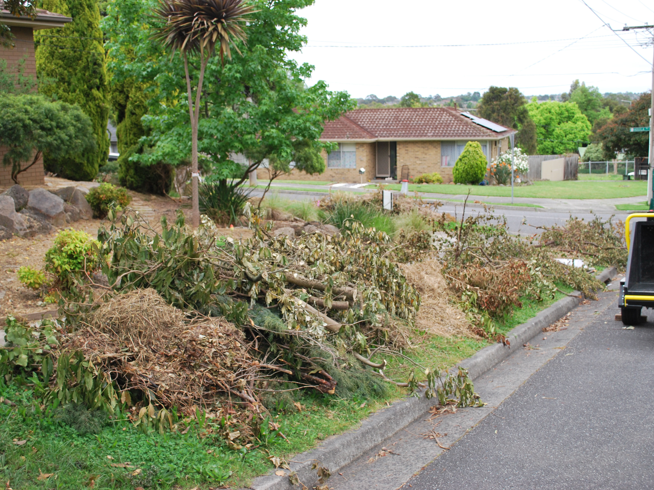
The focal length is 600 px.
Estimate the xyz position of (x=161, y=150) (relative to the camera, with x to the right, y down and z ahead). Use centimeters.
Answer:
(-364, -207, 1308)

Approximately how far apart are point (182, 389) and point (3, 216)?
723 cm

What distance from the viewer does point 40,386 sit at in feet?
13.4

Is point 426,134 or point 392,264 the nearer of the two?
point 392,264

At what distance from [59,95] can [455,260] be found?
15252 mm

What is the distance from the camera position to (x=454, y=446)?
4.63 metres

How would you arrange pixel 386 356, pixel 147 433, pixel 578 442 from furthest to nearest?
pixel 386 356, pixel 578 442, pixel 147 433

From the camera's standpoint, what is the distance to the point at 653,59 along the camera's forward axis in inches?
902

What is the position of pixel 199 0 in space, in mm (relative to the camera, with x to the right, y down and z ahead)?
(-2180, -4199, 10186)

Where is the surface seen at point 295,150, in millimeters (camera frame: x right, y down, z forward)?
(-756, -2248, 14098)

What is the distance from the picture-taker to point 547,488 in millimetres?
3936

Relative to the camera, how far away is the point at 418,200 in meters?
15.3

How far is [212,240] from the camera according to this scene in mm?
5429

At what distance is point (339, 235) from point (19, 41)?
40.7ft

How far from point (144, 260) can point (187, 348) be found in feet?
3.35

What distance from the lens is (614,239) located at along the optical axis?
492 inches

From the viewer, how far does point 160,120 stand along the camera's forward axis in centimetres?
1396

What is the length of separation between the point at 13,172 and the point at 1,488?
40.8 ft

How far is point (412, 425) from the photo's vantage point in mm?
5066

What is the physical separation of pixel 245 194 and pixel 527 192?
63.8ft

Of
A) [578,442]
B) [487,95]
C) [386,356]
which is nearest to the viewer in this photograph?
[578,442]

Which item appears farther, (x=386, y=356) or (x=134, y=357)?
(x=386, y=356)

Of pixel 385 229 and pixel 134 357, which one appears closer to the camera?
pixel 134 357
